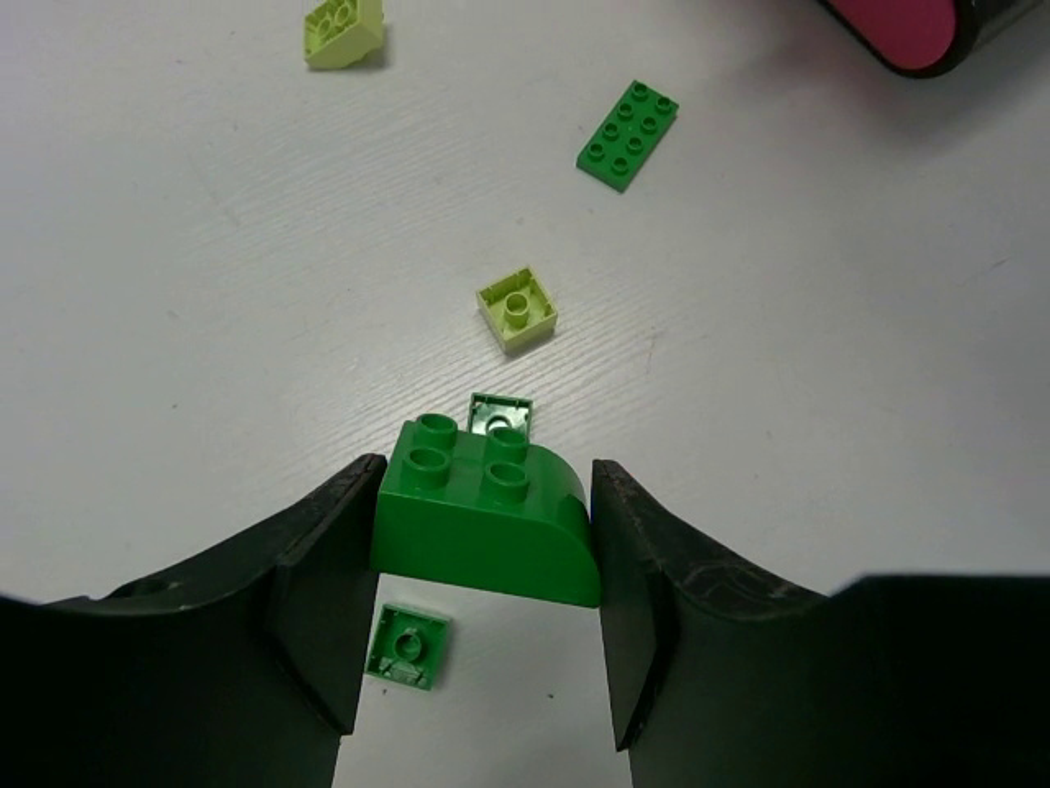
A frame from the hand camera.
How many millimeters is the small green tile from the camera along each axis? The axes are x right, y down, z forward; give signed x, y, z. (-50, 115, 304)
